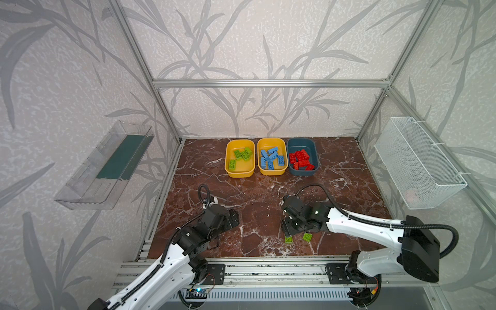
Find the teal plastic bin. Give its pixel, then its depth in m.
(311, 150), 1.137 m
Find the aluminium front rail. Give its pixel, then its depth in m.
(298, 275), 0.761 m
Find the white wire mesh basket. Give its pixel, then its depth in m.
(419, 172), 0.658 m
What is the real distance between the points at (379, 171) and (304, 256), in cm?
65.5
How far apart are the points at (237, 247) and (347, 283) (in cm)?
45.3
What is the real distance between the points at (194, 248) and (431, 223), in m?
0.901
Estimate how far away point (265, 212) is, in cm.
91.7
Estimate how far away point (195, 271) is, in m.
0.627
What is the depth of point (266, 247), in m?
0.819
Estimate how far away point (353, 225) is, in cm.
50.3
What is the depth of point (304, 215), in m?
0.618
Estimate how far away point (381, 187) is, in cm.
105.9
